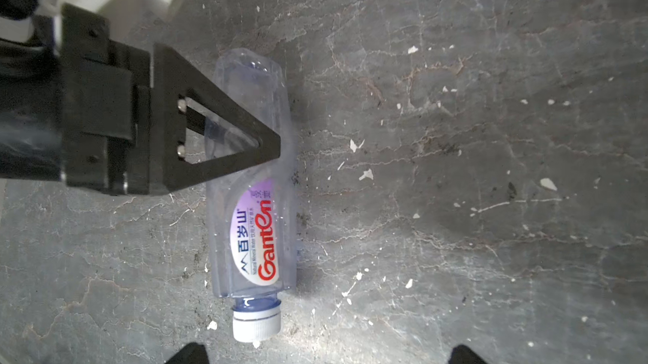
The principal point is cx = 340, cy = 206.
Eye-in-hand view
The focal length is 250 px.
Q: With x forward, y left, z up as the camera axes, give the position of the bottle relative to the gripper's fingertips in inches.
A: 2.8, 1.9, 2.4
